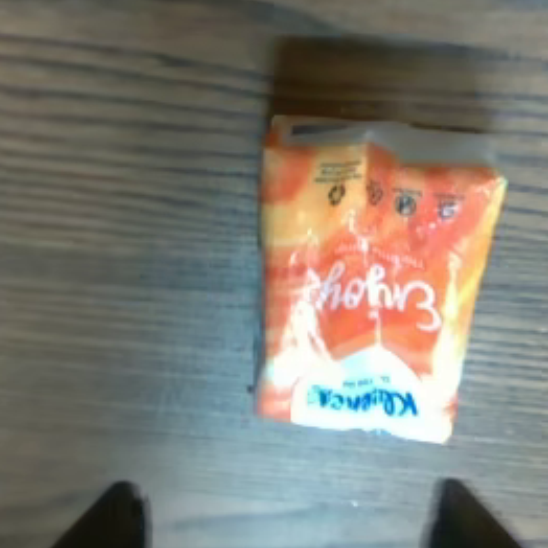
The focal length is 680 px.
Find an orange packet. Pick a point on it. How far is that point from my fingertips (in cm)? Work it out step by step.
Where the fingertips would meet: at (269, 518), depth ~ 9.5 cm
Orange packet: at (383, 191), depth ~ 13.9 cm
Ahead = object depth - fingertip depth = 13.9 - 9.5 = 4.4 cm
Right of the fingertips ~ 2.3 cm
Down from the fingertips ~ -5.2 cm
Distance = sqrt(ahead**2 + right**2 + down**2) = sqrt(4.4**2 + 2.3**2 + (-5.2)**2) = 7.2 cm
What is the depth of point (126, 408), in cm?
21.3
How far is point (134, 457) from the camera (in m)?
0.22
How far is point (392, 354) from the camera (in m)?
0.15
